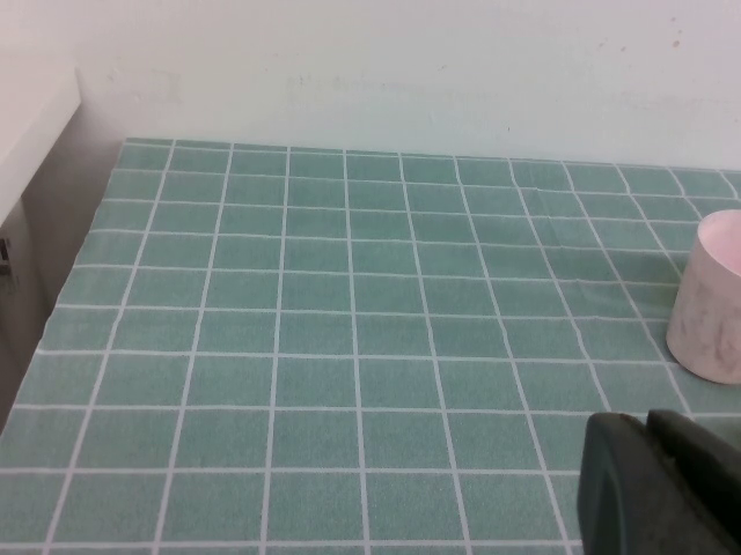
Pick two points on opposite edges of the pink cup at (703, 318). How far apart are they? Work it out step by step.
Physical span ≈ 10.1 cm
Endpoints: (703, 219), (703, 377)
Span in the image = 377 − 219 = 158 px
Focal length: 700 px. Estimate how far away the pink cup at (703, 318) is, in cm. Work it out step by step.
Depth = focal length × physical span ÷ span in the image = 700 × 10.1 ÷ 158 = 44.7 cm
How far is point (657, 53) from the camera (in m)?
0.610
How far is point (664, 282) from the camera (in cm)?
52.9
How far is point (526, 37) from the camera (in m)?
0.595
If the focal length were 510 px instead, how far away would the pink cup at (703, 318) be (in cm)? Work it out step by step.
Depth = focal length × physical span ÷ span in the image = 510 × 10.1 ÷ 158 = 32.6 cm
